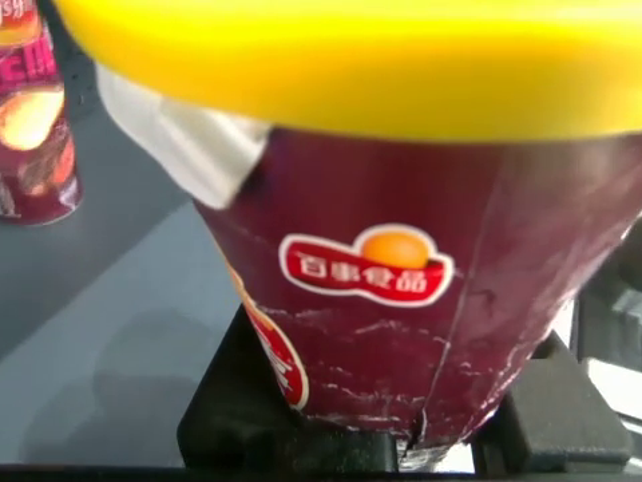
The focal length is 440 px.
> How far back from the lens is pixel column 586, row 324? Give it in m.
Its depth is about 0.467m.
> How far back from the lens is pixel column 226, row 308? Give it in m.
Its depth is about 0.314m.
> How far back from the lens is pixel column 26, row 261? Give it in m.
Its depth is about 0.303m.
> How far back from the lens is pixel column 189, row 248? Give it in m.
Its depth is about 0.346m.
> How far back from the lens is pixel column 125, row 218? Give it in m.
Its depth is about 0.351m.
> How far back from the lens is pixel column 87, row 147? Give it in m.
Its depth is about 0.397m.
